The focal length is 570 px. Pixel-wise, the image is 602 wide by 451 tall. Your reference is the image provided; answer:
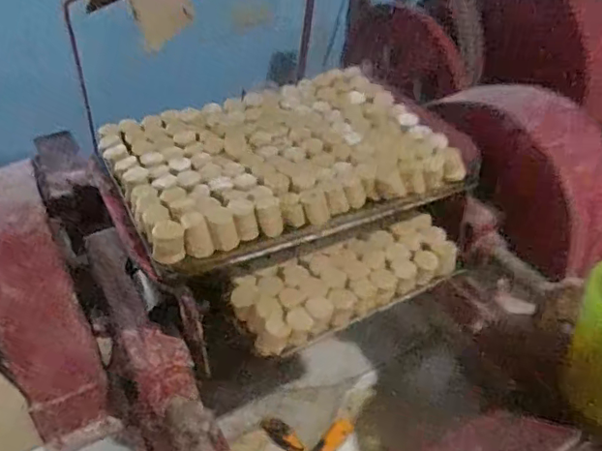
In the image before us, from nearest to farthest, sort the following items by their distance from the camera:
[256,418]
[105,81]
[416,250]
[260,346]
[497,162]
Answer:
[260,346] < [416,250] < [497,162] < [105,81] < [256,418]

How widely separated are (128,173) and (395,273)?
37.2 centimetres

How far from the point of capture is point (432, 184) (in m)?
0.776

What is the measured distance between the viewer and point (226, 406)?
3.451 feet

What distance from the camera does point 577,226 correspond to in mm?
799

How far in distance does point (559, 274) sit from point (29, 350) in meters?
0.723

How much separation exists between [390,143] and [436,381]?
1.785ft

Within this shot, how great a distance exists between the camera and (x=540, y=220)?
839 millimetres

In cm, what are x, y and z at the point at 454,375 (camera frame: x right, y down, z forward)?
(30.1, 29.5, 111.5)

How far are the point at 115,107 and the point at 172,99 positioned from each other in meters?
0.111

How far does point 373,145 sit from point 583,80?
58.3 cm

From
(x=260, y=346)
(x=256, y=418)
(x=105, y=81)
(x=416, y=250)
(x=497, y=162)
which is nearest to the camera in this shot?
(x=260, y=346)

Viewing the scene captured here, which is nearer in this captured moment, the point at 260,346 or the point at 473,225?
the point at 260,346

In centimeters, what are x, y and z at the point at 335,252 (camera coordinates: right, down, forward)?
(4.6, 3.6, 76.1)

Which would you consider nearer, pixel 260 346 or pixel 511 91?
pixel 260 346

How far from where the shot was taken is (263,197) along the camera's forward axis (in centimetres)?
71.1

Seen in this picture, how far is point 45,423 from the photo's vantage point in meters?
0.709

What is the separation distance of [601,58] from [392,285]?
744 millimetres

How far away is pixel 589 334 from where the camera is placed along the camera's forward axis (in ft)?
2.395

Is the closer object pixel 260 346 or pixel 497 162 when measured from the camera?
pixel 260 346

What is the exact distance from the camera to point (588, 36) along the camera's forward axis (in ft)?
3.669

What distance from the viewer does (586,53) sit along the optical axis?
1124mm

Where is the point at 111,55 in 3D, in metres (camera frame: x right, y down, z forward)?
(-0.318, -0.286, 0.956)
